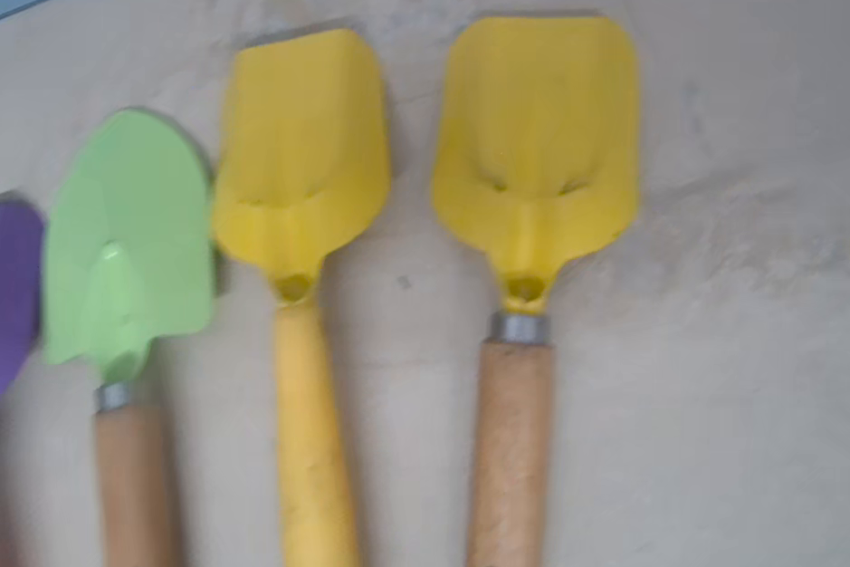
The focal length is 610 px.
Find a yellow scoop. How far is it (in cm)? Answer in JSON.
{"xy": [304, 174], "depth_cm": 20.3}
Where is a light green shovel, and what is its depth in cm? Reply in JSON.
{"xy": [129, 223], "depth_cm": 23.0}
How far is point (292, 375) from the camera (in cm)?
19.1
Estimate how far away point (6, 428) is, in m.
0.24
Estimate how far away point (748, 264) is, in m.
0.20
